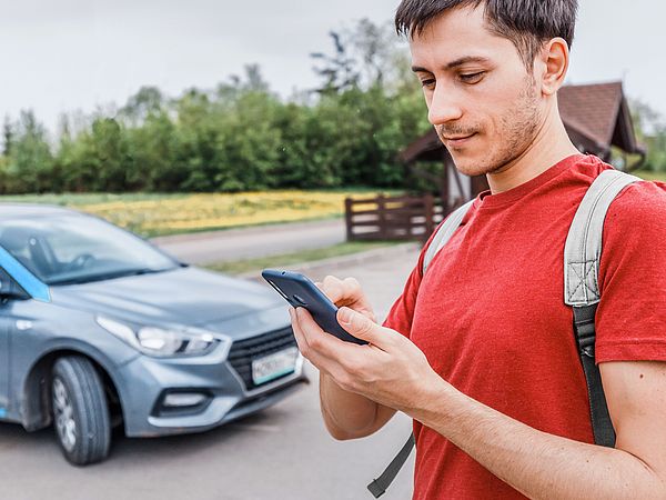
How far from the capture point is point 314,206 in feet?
126

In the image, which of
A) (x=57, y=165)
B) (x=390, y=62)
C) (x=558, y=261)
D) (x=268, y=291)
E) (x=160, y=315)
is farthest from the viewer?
(x=390, y=62)

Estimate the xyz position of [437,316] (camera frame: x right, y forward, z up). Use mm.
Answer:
(199, 1436, -125)

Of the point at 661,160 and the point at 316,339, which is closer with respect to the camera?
the point at 316,339

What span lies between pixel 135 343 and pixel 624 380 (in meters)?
3.77

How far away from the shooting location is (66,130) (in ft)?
130

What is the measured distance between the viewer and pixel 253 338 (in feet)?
15.9

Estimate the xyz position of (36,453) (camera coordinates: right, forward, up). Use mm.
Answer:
(-1892, 4828, -1298)

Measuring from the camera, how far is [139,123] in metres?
38.4

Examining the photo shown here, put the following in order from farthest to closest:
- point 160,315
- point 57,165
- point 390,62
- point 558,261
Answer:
point 390,62 > point 57,165 > point 160,315 > point 558,261

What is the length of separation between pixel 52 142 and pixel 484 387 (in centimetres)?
4115

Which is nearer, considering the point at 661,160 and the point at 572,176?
the point at 572,176

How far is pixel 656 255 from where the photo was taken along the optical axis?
1128 mm

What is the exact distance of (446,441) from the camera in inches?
56.3

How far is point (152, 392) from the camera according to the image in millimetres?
4434

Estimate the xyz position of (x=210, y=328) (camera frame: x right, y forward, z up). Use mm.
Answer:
(-767, 4742, -490)

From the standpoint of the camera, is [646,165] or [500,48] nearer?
[500,48]

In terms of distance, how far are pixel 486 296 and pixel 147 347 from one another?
353cm

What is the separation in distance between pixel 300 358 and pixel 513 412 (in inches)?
158

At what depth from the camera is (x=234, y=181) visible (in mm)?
39156

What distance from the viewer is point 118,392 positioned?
452cm

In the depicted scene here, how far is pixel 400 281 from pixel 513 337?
11559 mm

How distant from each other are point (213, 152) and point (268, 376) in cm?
3565
